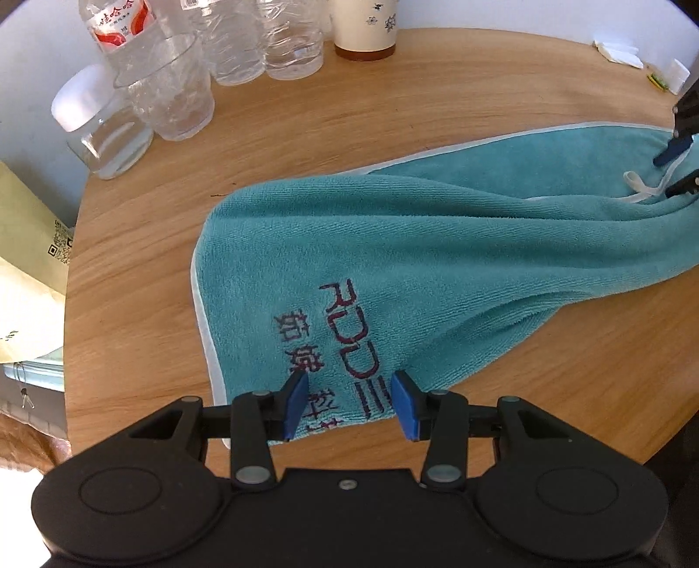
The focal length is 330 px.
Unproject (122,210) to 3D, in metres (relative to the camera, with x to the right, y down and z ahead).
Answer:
(-0.196, -0.072, 0.227)

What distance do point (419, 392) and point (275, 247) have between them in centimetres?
11.3

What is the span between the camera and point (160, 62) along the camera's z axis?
19.4 cm

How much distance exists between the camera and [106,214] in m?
0.229

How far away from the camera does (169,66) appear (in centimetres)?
17.4

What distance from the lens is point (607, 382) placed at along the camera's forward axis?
0.488 ft

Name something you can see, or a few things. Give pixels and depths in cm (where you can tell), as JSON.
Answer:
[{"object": "paper cup", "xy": [365, 26], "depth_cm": 22.8}, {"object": "lidded glass jar", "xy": [105, 131]}, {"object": "teal towel", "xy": [437, 244], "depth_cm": 17.6}, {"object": "round wooden table", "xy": [393, 109], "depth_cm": 23.7}, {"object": "yellow paper bag", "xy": [26, 262]}]

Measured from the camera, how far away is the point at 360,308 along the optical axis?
166mm

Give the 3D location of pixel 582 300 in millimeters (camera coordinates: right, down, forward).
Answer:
(149, 4, 169)

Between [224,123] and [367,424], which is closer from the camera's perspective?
[367,424]

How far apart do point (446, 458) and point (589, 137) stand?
31.0cm

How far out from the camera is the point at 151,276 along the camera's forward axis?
20.0 cm

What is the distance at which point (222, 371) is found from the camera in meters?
0.163

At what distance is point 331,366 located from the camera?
15.6cm

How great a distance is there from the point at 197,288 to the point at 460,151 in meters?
0.203

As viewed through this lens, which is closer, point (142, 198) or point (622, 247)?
point (622, 247)

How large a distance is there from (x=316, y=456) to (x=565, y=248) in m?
0.190
